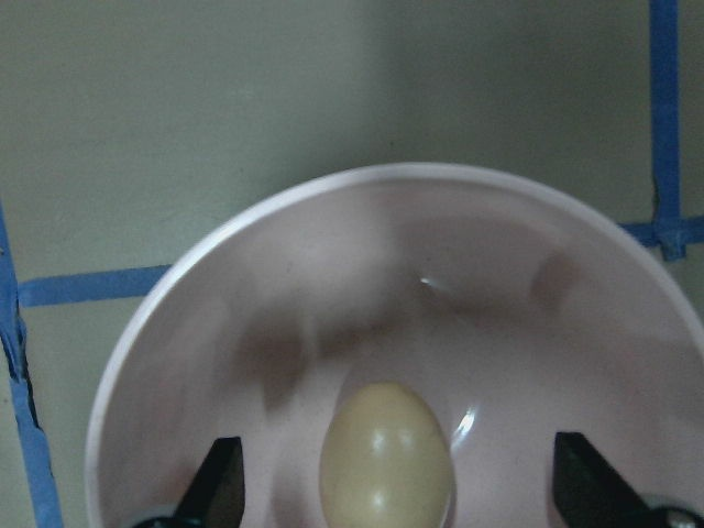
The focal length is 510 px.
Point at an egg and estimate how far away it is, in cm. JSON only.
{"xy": [387, 473], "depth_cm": 15.4}
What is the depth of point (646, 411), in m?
0.142
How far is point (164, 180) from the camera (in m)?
0.174
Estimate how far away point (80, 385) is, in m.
0.183
